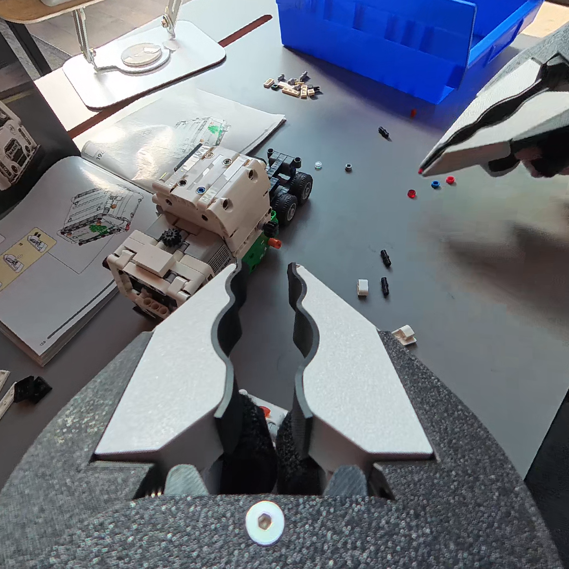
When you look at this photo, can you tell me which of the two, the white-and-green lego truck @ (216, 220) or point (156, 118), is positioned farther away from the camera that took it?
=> point (156, 118)
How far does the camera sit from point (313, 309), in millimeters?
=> 106
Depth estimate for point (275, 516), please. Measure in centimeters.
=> 5.0
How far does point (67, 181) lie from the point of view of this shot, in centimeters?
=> 34.8
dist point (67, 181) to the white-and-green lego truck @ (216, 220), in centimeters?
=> 24.6
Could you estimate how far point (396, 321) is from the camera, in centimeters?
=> 27.1
